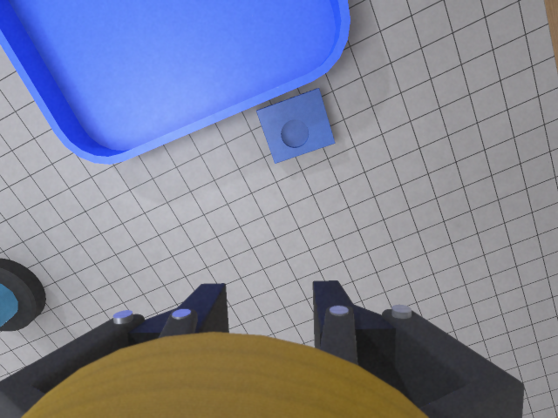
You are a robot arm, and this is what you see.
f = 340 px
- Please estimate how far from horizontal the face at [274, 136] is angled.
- 0 deg
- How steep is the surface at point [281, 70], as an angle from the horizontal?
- 0 deg
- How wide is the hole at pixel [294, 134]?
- 2.7 cm
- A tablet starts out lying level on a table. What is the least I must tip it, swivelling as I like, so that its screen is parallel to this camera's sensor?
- 20 deg
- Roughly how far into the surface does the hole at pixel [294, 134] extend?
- 0.6 cm
